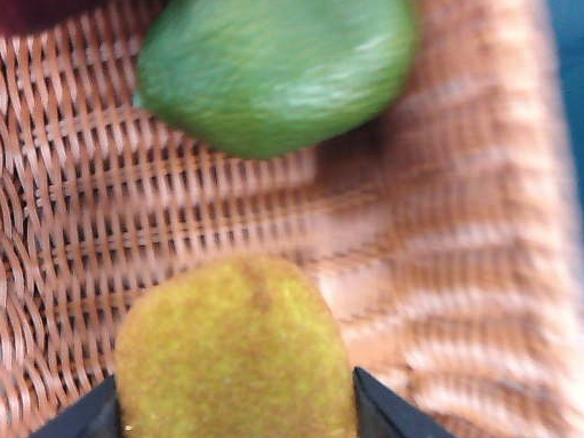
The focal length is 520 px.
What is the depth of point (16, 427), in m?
0.178
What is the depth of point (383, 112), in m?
0.173
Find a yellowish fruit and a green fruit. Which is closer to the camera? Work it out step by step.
Yellowish fruit: pixel (238, 398), depth ≈ 9.8 cm
Green fruit: pixel (278, 65), depth ≈ 13.6 cm
Compare the depths: 9.8 < 13.6
Closer: yellowish fruit
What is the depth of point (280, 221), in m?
0.187
